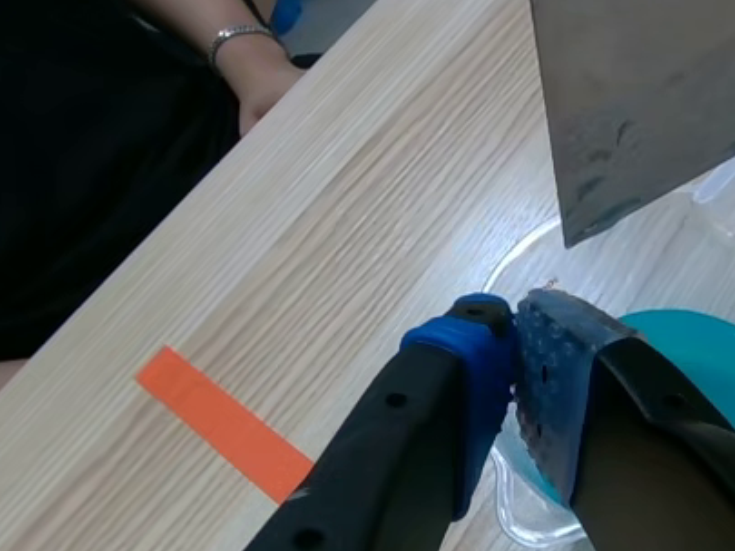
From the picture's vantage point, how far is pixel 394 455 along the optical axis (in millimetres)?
80

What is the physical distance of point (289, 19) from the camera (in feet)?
5.841

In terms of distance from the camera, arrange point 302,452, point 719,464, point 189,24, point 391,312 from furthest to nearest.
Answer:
point 189,24, point 391,312, point 302,452, point 719,464

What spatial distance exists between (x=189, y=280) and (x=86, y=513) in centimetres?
11.4

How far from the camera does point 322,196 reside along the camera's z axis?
14.14 inches

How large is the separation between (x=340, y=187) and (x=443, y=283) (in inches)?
3.36

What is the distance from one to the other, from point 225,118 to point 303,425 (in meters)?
0.406

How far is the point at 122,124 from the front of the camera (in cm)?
55.6

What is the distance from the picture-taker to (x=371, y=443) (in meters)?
0.082

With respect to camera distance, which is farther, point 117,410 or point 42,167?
point 42,167

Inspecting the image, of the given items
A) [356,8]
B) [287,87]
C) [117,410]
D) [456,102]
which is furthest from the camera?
[356,8]

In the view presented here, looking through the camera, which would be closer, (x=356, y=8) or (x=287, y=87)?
(x=287, y=87)

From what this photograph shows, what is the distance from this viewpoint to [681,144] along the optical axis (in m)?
0.120

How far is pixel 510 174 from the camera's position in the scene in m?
0.322

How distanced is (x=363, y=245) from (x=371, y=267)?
1.4 cm

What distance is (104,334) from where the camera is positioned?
0.362 meters

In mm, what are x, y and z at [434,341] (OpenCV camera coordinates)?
(10, 10, 106)

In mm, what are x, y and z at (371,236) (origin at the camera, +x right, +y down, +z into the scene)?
(2, -18, 333)

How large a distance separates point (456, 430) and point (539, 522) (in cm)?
15.1

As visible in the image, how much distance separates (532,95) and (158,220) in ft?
1.040

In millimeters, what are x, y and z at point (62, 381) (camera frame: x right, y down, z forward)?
(-142, 50, 354)

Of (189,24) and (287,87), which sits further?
(189,24)

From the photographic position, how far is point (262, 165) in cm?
39.0
